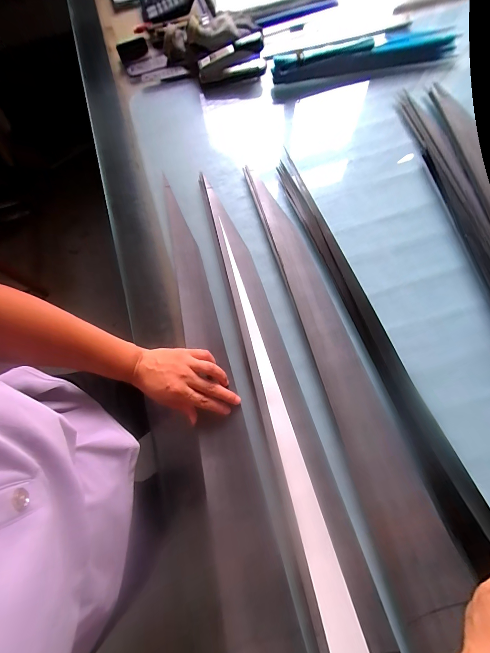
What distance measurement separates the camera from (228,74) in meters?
0.731

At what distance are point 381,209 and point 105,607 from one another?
0.730 m

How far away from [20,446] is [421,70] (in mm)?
1032

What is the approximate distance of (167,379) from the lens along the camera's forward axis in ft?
1.363

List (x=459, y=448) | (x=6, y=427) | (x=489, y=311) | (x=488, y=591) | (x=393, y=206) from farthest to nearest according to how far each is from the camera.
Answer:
(x=393, y=206) > (x=489, y=311) > (x=459, y=448) > (x=488, y=591) > (x=6, y=427)

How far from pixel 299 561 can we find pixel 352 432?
186mm

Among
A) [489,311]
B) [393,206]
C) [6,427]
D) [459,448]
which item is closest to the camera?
[6,427]

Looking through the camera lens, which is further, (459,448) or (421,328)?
(421,328)

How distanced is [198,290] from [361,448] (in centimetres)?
34.9

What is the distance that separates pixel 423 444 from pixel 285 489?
8.78 inches

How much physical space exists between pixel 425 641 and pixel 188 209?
731mm

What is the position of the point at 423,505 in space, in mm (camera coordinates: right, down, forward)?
(241, 241, 394)

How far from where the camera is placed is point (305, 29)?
2.803 feet

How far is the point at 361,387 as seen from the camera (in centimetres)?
43.3

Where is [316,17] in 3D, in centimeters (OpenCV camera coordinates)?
(21.0, -90.9, 86.1)

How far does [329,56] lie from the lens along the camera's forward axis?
0.711 m

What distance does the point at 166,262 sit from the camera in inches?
20.80

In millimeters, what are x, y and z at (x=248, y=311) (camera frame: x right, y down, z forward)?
(6, -27, 503)

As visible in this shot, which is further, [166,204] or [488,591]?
[166,204]

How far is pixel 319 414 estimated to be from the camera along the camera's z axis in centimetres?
43.8

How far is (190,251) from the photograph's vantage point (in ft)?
1.733

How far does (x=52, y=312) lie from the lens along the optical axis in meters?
0.365
